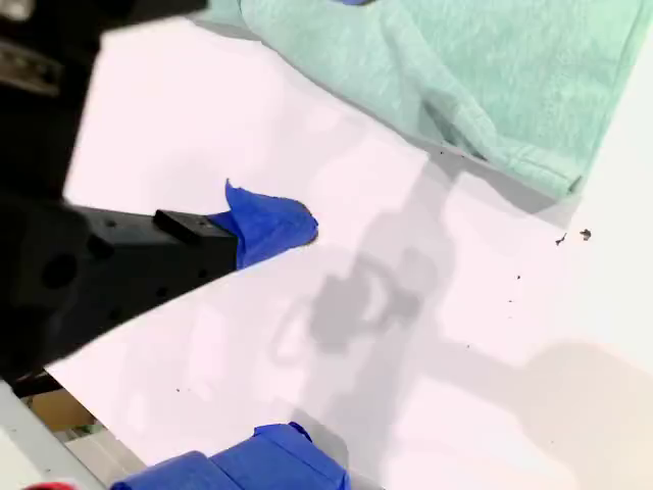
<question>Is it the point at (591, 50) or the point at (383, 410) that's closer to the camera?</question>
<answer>The point at (591, 50).</answer>
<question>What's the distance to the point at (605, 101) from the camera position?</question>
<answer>12.9 centimetres.</answer>
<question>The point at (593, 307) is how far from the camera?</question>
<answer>13.8 centimetres.</answer>
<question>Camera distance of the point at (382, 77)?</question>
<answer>16.1 centimetres.</answer>
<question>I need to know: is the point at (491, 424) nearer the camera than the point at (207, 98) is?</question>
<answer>Yes.</answer>
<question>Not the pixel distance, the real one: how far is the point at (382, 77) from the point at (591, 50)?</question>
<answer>7.1 centimetres.</answer>
